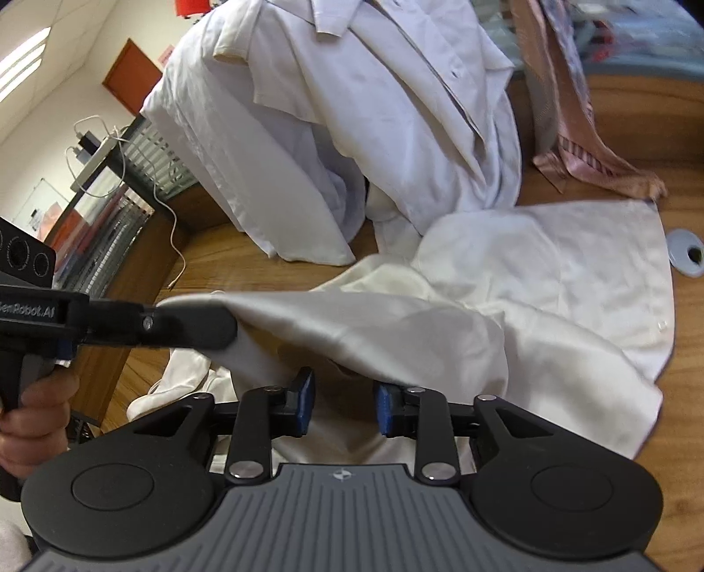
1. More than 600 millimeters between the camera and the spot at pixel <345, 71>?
no
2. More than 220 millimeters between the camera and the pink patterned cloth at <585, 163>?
yes
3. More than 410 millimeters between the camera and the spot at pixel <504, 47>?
no
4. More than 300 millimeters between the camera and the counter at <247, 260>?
yes
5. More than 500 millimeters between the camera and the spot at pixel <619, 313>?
no
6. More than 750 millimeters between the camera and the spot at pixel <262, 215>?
no
